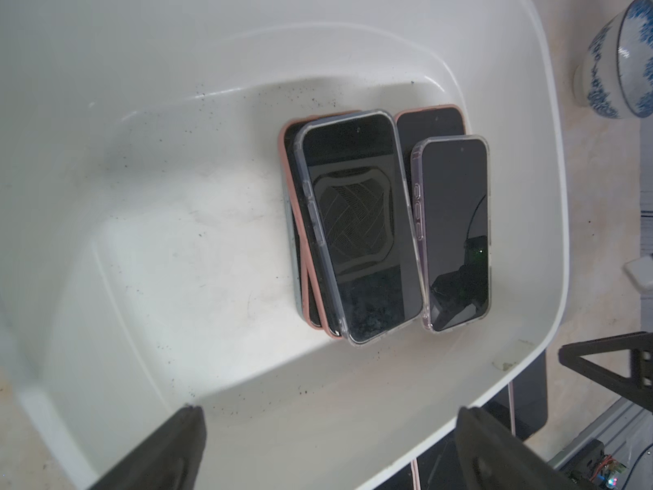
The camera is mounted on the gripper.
Question: Camera-wise, the surface at column 260, row 289 or the surface at column 551, row 390, which is closer?
(A) the surface at column 551, row 390
(B) the surface at column 260, row 289
Answer: (B)

Question: Tell me the distance between the camera and the surface at column 180, row 294.
(A) 33.1 cm
(B) 17.9 cm
Answer: (B)

Question: Tell me how far into the scene the surface at column 347, row 367 sits, measured from the camera.
(A) 47.6 cm
(B) 23.8 cm
(C) 190.1 cm
(D) 95.1 cm
Answer: (B)

Question: Between the surface at column 493, row 186 and the surface at column 602, row 283, which is nearer the lens?
(A) the surface at column 602, row 283
(B) the surface at column 493, row 186
Answer: (B)

